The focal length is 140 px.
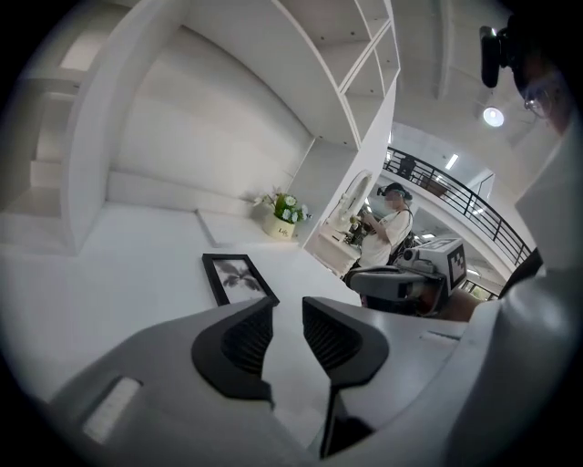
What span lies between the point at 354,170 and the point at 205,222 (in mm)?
1386

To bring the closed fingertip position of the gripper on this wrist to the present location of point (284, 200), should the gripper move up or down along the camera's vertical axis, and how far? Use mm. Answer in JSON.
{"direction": "up", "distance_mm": 171}

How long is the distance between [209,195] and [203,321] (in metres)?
0.47

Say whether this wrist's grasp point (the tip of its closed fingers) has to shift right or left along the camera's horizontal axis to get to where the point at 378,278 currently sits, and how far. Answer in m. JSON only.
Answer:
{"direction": "right", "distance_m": 0.096}

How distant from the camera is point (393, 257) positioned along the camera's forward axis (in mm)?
1174

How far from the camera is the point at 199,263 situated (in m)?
0.26

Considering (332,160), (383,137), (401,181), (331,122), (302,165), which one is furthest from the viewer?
(401,181)

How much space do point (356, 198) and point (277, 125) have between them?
63.84 inches

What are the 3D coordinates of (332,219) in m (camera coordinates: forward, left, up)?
(1.394, -0.434, 0.139)

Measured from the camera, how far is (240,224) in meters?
0.49

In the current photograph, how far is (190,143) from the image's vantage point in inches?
12.25

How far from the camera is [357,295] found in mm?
490

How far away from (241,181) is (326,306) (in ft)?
1.80

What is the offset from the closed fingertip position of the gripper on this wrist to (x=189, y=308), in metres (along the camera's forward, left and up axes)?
(0.056, 0.164, -0.064)

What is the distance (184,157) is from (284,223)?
1.352 ft

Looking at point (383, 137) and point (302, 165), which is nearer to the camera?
point (302, 165)

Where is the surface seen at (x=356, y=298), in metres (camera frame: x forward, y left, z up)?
(0.462, -0.247, -0.252)

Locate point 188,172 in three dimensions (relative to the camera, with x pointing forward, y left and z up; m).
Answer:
(0.352, 0.327, 0.189)

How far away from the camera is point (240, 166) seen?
471 mm

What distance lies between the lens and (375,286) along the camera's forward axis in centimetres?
14.2

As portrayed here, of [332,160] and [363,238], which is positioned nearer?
[332,160]

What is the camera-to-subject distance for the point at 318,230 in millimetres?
1212

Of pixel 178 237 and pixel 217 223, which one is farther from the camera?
pixel 217 223

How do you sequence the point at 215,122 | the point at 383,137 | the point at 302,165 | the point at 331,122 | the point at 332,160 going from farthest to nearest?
the point at 383,137 > the point at 302,165 > the point at 332,160 > the point at 331,122 > the point at 215,122

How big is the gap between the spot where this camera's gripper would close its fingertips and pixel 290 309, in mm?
204

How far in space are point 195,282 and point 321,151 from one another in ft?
2.32

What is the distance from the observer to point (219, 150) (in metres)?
0.39
